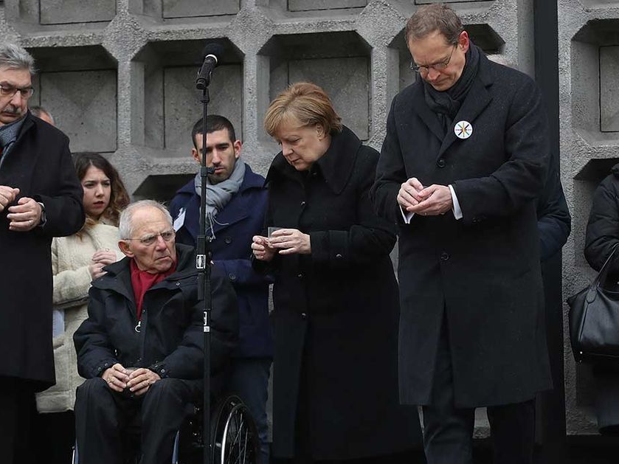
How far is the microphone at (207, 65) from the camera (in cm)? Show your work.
Edge pixels: (215, 42), (200, 89)
Physical size parallel to the image plane ≈ 20.6 cm
Apparent size = √((215 − 200)² + (89 − 42)²) = 49 px
Focal length ≈ 3100 px
Distance = focal length × physical size / apparent size = 3100 × 20.6 / 49 = 1303.3 cm
